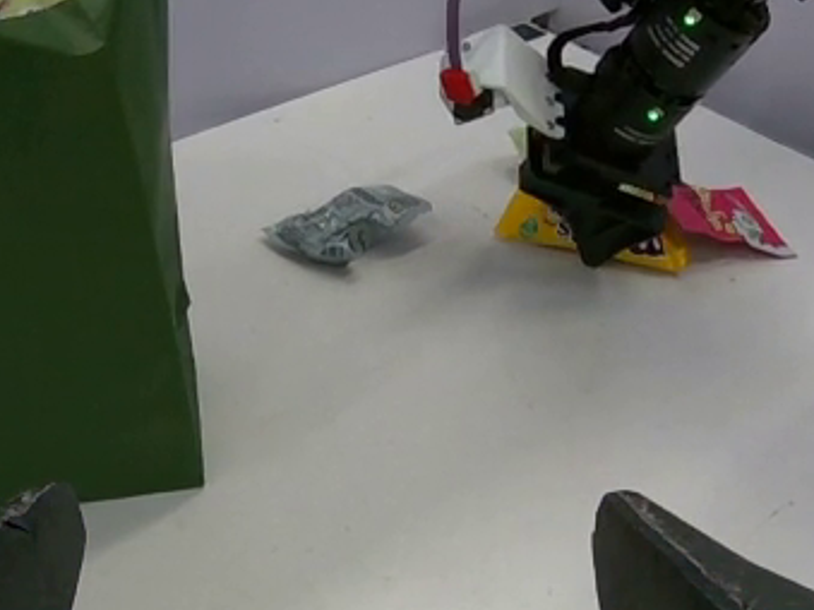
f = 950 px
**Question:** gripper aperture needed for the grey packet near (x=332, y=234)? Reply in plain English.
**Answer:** The physical width of the grey packet near (x=332, y=234) comes out to 0.047 meters.

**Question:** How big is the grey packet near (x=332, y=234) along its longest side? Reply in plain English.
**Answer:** Measured along its longest side, the grey packet near (x=332, y=234) is about 0.093 meters.

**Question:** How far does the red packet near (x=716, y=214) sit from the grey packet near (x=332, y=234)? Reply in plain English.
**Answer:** Taking depth into account, the grey packet near (x=332, y=234) and the red packet near (x=716, y=214) are 0.280 meters apart.

